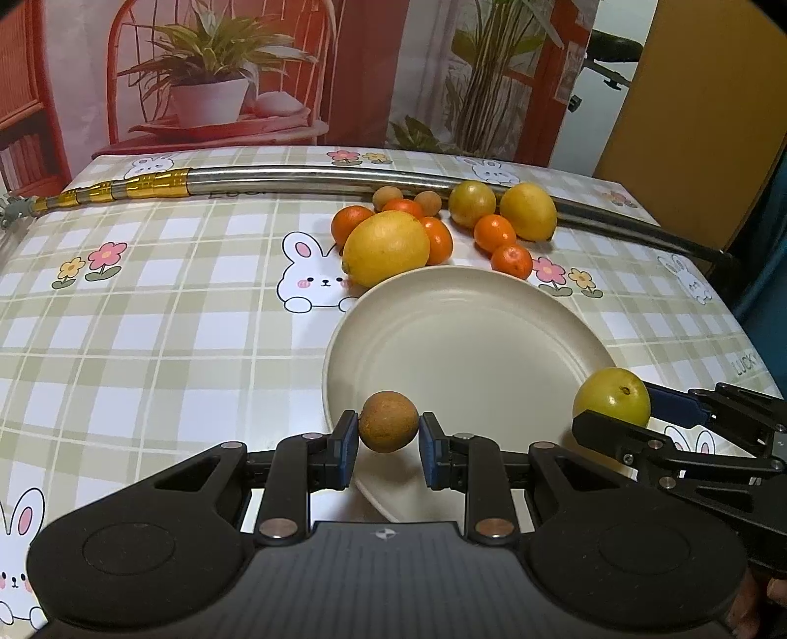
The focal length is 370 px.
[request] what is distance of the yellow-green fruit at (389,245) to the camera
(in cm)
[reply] 23.1 centimeters
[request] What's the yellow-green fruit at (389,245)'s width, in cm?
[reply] 6.0 centimeters
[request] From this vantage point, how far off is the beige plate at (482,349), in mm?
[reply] 231 millimeters
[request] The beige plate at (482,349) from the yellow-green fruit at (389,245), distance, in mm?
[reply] 90 millimeters
